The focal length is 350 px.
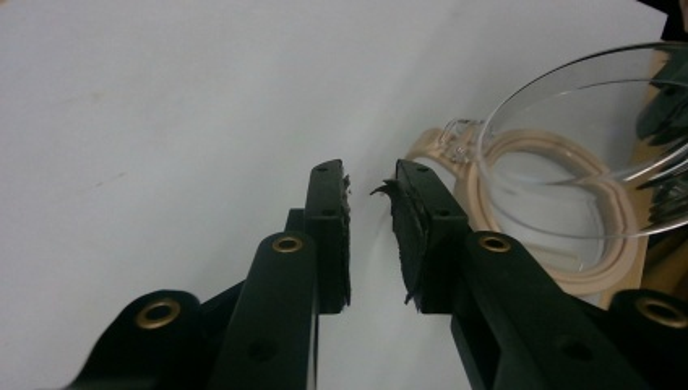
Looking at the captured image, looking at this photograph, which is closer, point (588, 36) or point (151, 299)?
point (151, 299)

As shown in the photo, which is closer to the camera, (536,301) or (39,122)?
(536,301)

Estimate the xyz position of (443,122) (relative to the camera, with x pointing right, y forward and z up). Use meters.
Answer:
(0.084, 0.292, 0.060)

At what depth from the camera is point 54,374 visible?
0.590 ft

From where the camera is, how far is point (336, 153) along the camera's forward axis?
0.263m

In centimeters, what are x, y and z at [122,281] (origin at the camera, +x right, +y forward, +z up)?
(-12.8, 20.3, -5.1)

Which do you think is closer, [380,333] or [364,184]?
[380,333]

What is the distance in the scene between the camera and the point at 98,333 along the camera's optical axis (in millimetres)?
190

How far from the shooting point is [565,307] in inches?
2.30

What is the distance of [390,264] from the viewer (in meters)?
0.232

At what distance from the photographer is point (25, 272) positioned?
7.81 inches

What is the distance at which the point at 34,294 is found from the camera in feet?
0.637

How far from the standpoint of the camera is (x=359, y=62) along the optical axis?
0.308 meters

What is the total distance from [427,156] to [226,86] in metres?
0.181

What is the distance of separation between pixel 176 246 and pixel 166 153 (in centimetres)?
6.8

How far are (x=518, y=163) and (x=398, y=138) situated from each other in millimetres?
119

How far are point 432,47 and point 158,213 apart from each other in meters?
0.274

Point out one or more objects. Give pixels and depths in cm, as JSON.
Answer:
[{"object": "white table", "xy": [163, 106], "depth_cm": 25.9}, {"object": "small hinge", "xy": [456, 134], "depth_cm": 16.4}]
